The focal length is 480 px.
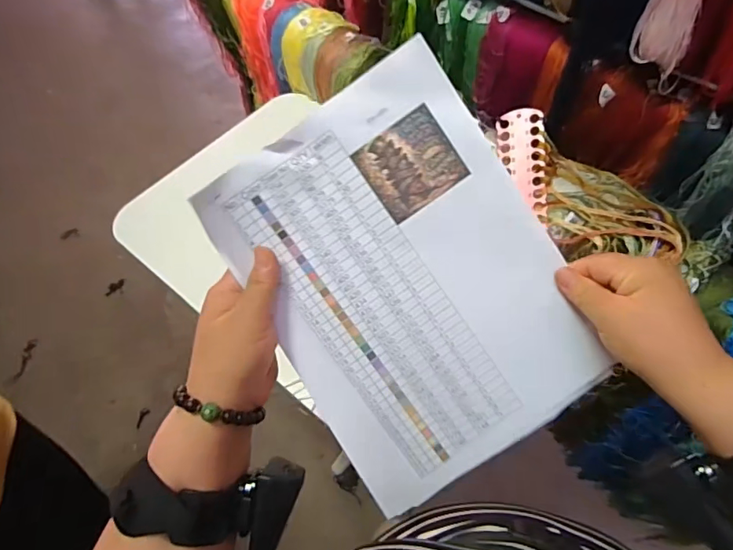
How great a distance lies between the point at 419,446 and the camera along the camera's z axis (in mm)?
387

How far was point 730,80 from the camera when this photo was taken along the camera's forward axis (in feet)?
1.59

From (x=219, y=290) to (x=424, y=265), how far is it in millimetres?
154

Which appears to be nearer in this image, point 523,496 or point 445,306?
point 445,306

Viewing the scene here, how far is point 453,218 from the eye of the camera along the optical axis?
370 mm

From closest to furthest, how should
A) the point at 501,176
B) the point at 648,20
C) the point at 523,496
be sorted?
the point at 501,176 → the point at 648,20 → the point at 523,496

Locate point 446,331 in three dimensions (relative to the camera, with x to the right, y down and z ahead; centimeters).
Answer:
(6.4, 4.5, 38.1)

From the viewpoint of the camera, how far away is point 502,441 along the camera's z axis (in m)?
0.38

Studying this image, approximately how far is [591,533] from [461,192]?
1.046 feet

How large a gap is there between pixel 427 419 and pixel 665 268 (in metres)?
0.21

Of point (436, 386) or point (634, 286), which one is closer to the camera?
point (634, 286)

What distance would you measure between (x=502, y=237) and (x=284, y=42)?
1.975 ft

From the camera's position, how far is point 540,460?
98.5cm

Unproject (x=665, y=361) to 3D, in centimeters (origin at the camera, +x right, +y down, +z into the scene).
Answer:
(19.7, 5.7, 30.5)

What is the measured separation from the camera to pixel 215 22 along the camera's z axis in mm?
940

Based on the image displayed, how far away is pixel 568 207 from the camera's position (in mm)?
545

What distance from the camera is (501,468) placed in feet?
3.31

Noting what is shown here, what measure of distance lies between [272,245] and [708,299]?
439mm

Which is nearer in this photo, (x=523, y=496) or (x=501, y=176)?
(x=501, y=176)

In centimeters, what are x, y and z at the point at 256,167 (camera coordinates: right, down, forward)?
(-8.0, -7.8, 36.1)

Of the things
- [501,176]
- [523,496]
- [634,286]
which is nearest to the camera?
[634,286]

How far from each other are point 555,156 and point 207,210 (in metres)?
0.44

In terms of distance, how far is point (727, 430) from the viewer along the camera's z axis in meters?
0.28
